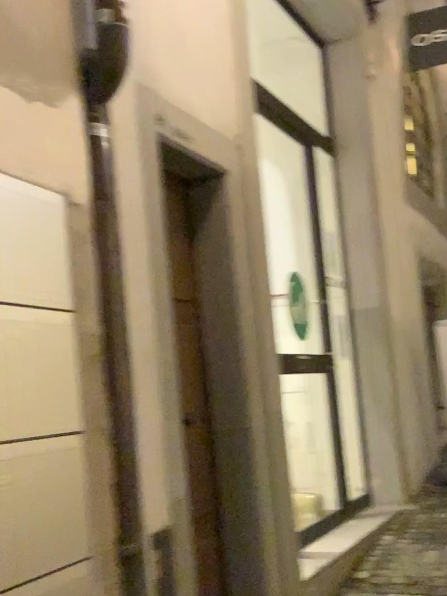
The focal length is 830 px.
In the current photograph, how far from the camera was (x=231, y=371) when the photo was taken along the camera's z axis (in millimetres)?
3316

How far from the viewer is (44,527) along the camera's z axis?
1.93m

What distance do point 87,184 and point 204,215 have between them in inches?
42.3

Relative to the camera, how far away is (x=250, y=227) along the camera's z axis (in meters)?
3.42

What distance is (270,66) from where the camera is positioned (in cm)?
483

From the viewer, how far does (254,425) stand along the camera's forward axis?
10.8 ft

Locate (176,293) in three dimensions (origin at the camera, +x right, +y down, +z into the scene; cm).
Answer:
(-16, -2, 285)

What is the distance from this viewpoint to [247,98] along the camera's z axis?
11.6 ft

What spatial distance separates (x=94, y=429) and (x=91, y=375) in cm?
14

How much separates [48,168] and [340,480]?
3268 millimetres

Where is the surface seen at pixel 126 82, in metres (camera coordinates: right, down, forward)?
(-0.29, -0.65, 2.53)

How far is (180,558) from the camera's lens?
8.14ft

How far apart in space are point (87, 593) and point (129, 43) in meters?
1.62

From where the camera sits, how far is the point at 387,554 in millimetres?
4191

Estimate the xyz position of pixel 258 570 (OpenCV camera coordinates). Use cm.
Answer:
(14, 105, 317)

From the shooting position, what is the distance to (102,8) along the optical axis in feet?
7.98
